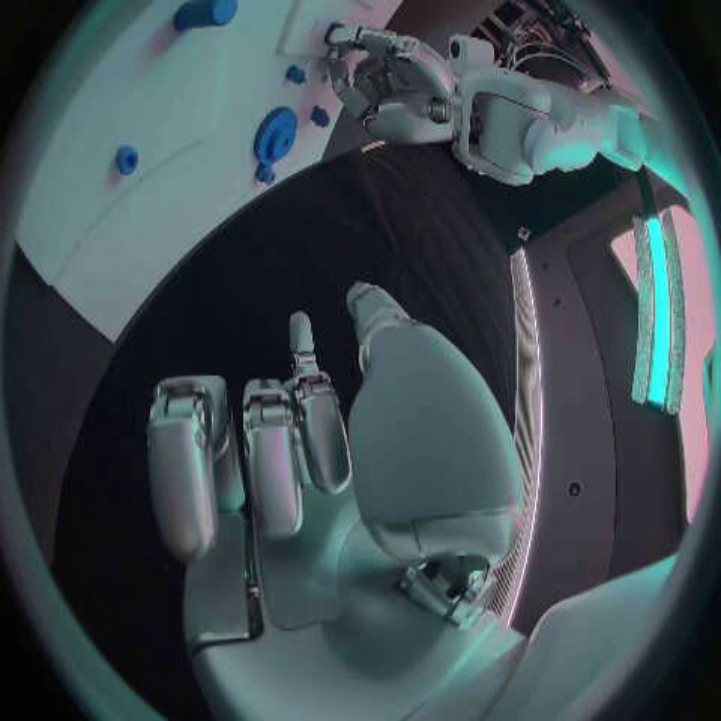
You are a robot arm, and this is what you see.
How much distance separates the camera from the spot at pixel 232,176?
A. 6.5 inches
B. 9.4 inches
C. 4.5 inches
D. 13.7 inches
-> A.
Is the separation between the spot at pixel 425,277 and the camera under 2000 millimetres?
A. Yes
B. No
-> A.
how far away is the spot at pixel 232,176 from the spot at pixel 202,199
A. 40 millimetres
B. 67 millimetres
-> A.
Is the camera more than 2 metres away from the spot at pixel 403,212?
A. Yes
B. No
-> B.
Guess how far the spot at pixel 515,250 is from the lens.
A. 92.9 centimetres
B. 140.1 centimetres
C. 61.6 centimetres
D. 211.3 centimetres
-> D.
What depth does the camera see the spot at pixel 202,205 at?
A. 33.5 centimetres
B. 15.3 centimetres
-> B.
